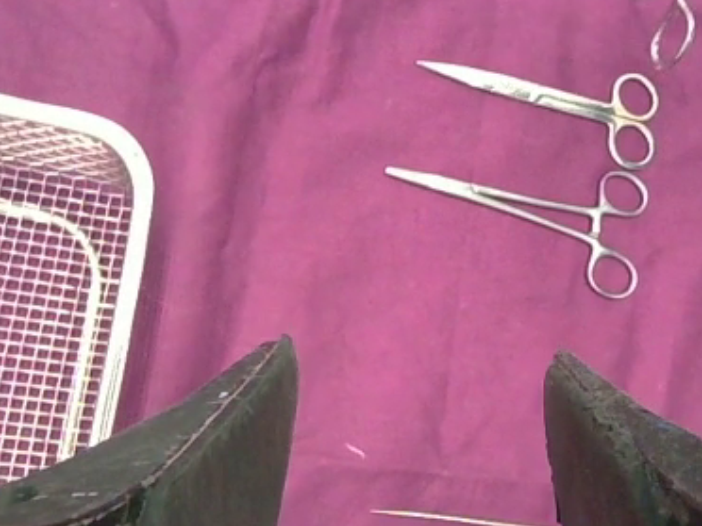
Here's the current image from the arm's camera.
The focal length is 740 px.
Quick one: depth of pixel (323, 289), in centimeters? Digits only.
33.2
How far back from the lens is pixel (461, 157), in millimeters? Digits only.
358
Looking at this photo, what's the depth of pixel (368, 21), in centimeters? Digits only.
35.6
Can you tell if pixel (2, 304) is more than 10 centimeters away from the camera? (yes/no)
yes
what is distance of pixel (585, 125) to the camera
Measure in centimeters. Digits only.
37.7
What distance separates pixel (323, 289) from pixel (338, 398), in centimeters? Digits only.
4.9
